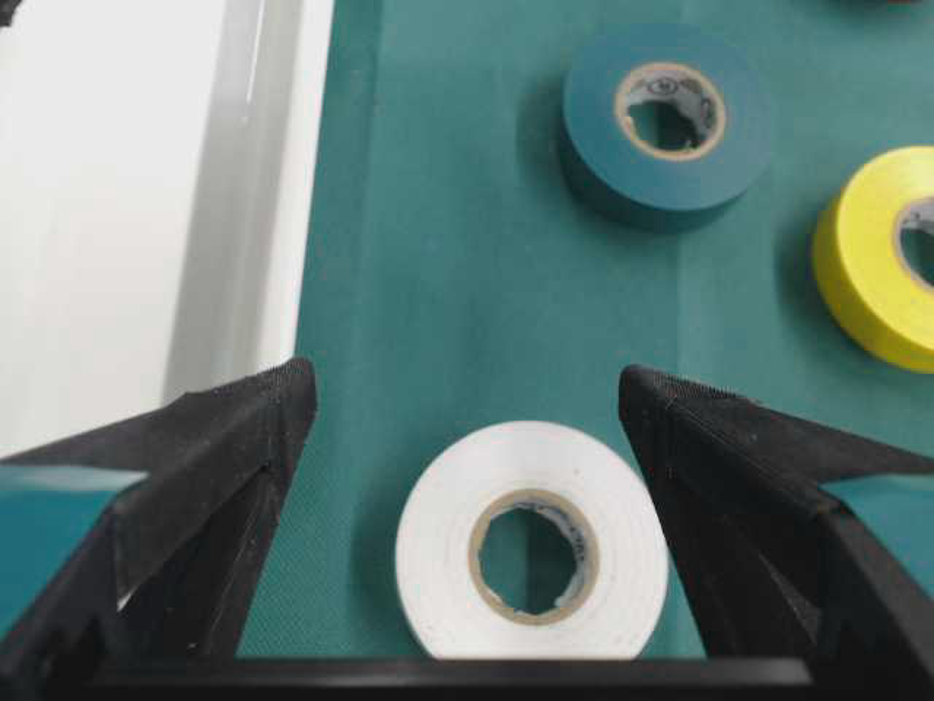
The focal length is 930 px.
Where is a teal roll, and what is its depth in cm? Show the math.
Location: (647, 186)
Edges: (562, 127), (771, 127)
Apparent span = 771 - 562 = 209 px
Real span ≈ 7.1 cm
Distance = focal length * real span / apparent span = 930 * 7.1 / 209 = 31.6 cm
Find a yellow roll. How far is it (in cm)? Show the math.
Location: (880, 300)
Edges: (872, 159), (872, 354)
Apparent span = 354 - 159 = 195 px
Real span ≈ 6.4 cm
Distance = focal length * real span / apparent span = 930 * 6.4 / 195 = 30.5 cm
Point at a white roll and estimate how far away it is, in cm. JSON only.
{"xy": [540, 466], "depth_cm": 26.3}
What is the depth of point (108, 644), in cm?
9.7
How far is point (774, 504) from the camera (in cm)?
10.3
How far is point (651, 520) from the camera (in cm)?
26.1
